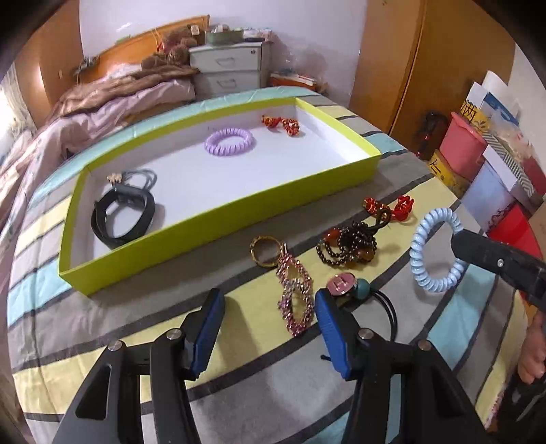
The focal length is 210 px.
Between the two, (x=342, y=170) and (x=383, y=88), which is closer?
(x=342, y=170)

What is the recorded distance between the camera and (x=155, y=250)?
0.387 ft

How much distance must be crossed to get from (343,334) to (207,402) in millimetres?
84

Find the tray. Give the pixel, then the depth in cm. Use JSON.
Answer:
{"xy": [218, 219], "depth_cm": 12.6}

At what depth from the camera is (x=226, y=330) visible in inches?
4.42

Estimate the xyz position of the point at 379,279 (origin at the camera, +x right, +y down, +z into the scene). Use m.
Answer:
(0.077, 0.028, 0.132)

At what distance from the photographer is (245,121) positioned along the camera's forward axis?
0.228 metres

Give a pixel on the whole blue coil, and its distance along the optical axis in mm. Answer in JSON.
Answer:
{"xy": [435, 251], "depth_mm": 146}

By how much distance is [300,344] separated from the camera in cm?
10.9

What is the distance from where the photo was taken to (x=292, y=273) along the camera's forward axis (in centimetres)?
13.4

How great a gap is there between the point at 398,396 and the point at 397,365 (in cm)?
6.5

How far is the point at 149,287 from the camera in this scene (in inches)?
4.79

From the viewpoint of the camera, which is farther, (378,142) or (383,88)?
(383,88)

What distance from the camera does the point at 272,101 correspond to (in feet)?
0.740

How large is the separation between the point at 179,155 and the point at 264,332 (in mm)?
193

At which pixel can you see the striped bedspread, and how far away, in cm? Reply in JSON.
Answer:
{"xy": [102, 328], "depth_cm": 10.1}

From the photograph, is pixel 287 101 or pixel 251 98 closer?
pixel 287 101

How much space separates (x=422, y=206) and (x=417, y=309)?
0.376ft

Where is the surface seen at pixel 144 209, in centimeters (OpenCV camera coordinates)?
(-9.5, -2.3, 13.7)

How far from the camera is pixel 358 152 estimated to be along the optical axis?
186 mm
